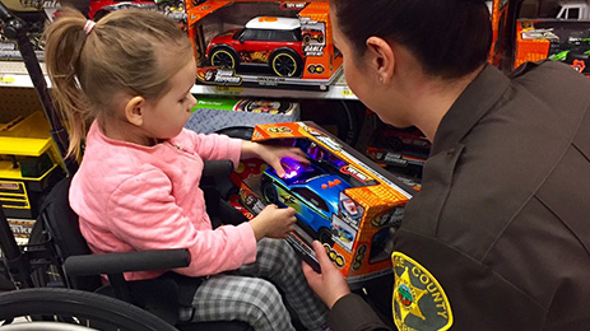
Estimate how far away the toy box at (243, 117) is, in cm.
171.6
